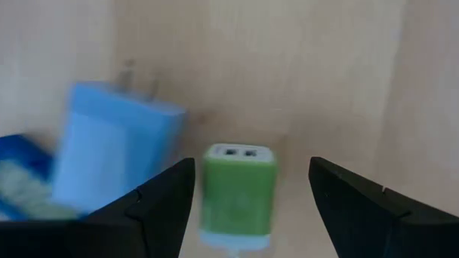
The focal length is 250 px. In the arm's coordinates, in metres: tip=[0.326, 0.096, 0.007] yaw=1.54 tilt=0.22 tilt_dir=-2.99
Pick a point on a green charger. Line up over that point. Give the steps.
Green charger: at (237, 195)
Going straight down, the gripper lands at: (256, 168)
Offset right in the image: about -0.008 m
Offset up in the image: about -0.007 m
Image right, in the arm's axes = (cos(yaw), sin(yaw)) = (cos(1.54), sin(1.54)) = (0.031, 1.000)
Image up, in the arm's axes = (-sin(yaw), cos(yaw)) = (-1.000, 0.031)
Move = offset right * image right + offset up * image up = -0.008 * (0.031, 1.000) + (-0.007) * (-1.000, 0.031) = (0.007, -0.008) m
New position = tip + move = (0.326, 0.096) + (0.007, -0.008) = (0.333, 0.088) m
Distance to move = sqrt(0.007^2 + (-0.008)^2) = 0.011 m
Lined up before the move (within 0.02 m)? 0.011 < 0.02, so yes
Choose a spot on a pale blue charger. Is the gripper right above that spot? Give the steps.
Pale blue charger: at (109, 155)
Going straight down, the gripper lands at: (256, 168)
Offset right in the image: about -0.062 m
Offset up in the image: about 0.007 m
Image right, in the arm's axes = (cos(yaw), sin(yaw)) = (cos(1.54), sin(1.54)) = (0.031, 1.000)
Image up, in the arm's axes = (-sin(yaw), cos(yaw)) = (-1.000, 0.031)
Move = offset right * image right + offset up * image up = -0.062 * (0.031, 1.000) + 0.007 * (-1.000, 0.031) = (-0.009, -0.062) m
New position = tip + move = (0.326, 0.096) + (-0.009, -0.062) = (0.317, 0.034) m
Distance to move = sqrt((-0.009)^2 + (-0.062)^2) = 0.063 m
Lined up (within 0.02 m)? 0.063 >= 0.02, so no
